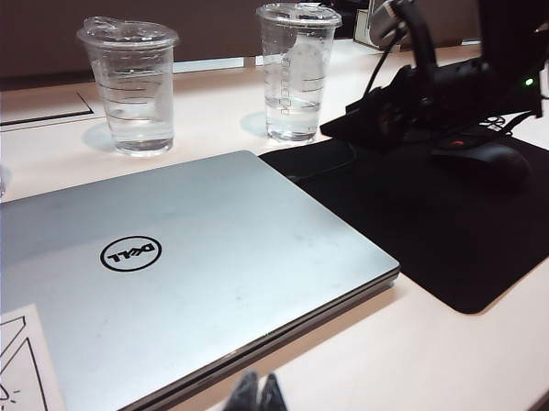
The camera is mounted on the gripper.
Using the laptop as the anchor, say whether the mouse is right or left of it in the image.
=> right
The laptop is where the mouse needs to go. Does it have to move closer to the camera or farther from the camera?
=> closer
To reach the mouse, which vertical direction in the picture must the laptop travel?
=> up
